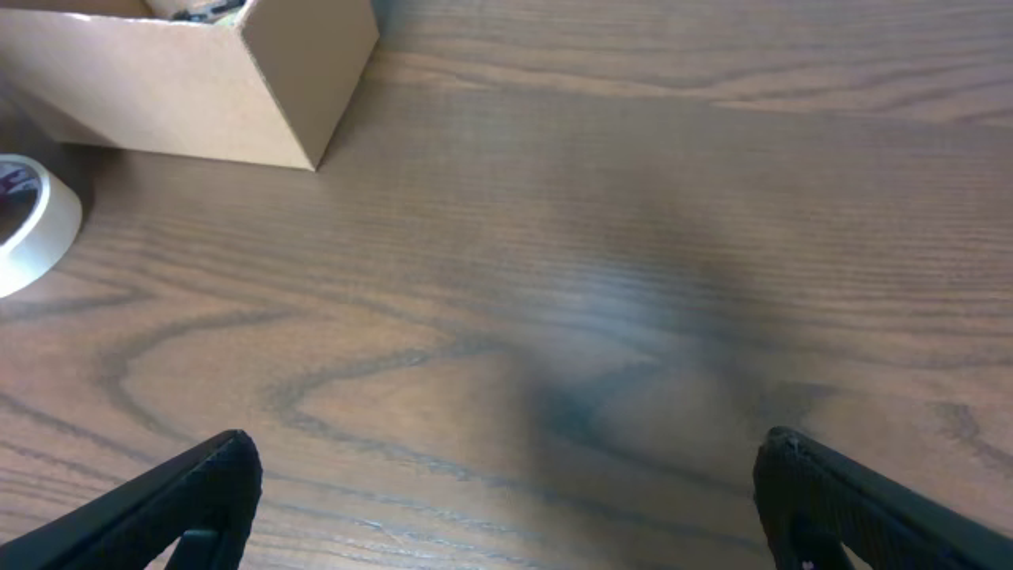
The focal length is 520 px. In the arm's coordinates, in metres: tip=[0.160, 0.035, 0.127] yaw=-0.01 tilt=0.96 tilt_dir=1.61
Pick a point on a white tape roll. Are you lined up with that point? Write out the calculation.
White tape roll: pixel (40, 239)
Going straight down, the gripper lands at: (524, 534)
Gap right in the picture: about -0.271 m
Gap up in the picture: about 0.145 m
Picture right, in the arm's axes = (cos(yaw), sin(yaw)) = (cos(-0.01), sin(-0.01)) = (1.000, -0.010)
Picture up, in the arm's axes = (-sin(yaw), cos(yaw)) = (0.010, 1.000)
Move = gap right * picture right + gap up * picture up = -0.271 * (1.000, -0.010) + 0.145 * (0.010, 1.000) = (-0.270, 0.148) m
Goal = tip + move = (0.160, 0.035) + (-0.270, 0.148) = (-0.110, 0.183) m
Length of the move = sqrt((-0.270)^2 + 0.148^2) = 0.308 m
Lined up (within 0.02 m)? 0.308 >= 0.02, so no
